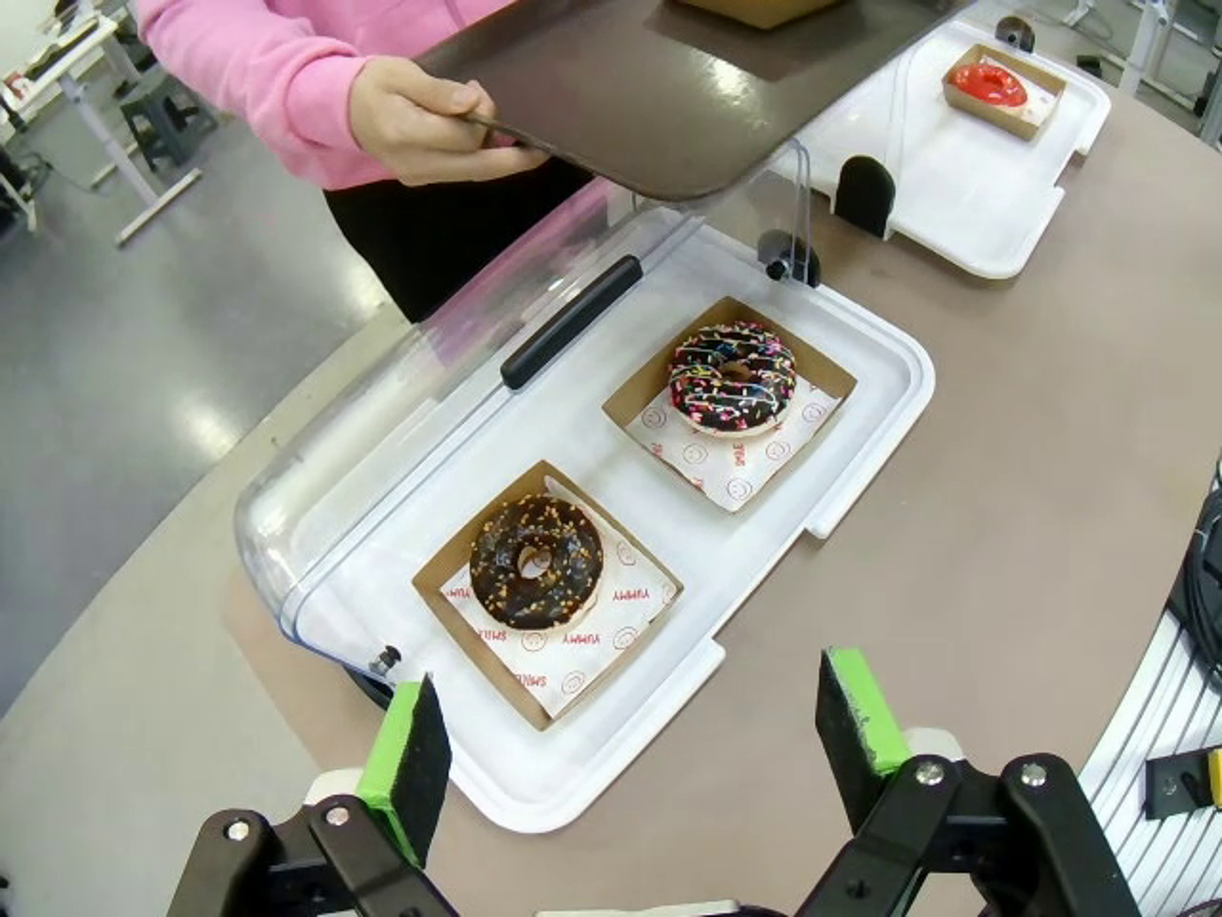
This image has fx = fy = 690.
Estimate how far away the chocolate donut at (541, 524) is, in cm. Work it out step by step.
Physical size ~ 9.3 cm
Opposite edges: (536, 495), (536, 629)
Size in pixels = 629 - 495 = 134 px
Distance from the camera = focal length * physical size / size in pixels = 690 * 9.3 / 134 = 47.9 cm
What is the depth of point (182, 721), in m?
1.374
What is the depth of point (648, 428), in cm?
50.4
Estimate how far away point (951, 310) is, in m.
0.537
